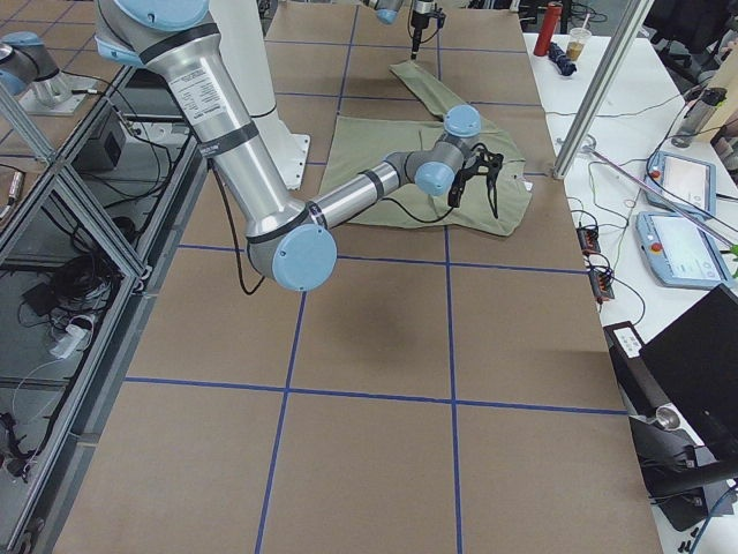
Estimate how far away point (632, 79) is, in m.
1.977
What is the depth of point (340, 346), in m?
1.085
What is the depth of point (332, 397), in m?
1.009
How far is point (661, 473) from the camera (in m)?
0.988
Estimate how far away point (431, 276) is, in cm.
120.9
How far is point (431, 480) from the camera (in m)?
0.909
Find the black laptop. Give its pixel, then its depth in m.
(686, 373), 0.897 m
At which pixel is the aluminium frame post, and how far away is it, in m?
(633, 17), 1.021 m
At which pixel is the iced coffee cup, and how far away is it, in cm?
(575, 42), 203.7 cm
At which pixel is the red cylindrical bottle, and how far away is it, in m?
(549, 25), 1.964 m
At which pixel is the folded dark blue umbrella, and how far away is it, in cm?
(557, 54), 202.3 cm
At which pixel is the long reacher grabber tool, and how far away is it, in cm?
(590, 143), 168.8 cm
